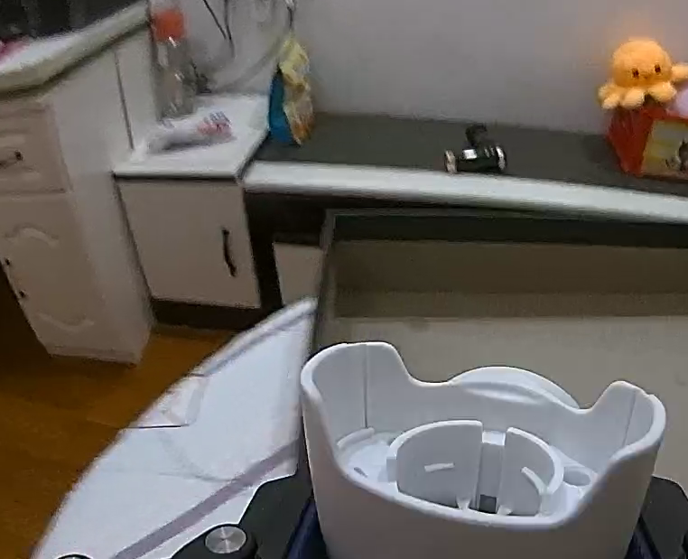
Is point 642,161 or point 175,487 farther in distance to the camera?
point 642,161

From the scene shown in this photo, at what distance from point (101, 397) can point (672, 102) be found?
1.423 m

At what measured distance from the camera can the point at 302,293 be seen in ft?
4.096

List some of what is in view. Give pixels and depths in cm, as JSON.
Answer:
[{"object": "low black-topped cabinet", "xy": [523, 172], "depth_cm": 107.7}, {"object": "orange plush octopus", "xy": [645, 69], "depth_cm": 96.8}]

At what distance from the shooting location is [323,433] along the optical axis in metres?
0.076

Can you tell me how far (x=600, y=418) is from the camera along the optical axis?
8.9 cm

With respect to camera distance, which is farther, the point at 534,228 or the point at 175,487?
the point at 534,228

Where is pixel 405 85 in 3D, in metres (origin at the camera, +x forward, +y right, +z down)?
(1.276, 0.135, -0.465)

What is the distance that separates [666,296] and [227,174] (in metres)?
0.901

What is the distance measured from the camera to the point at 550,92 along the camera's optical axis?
3.980 feet

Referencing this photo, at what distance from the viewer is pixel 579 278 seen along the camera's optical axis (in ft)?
1.016

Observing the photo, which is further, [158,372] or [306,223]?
[158,372]

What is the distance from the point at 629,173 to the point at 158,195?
1.010 metres

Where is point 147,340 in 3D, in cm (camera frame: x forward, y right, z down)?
(133.2, -49.7, 14.8)

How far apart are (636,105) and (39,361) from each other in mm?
1534

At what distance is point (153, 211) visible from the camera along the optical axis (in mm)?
1151

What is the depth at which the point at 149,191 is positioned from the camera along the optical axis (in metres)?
1.118

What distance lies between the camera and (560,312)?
306 millimetres
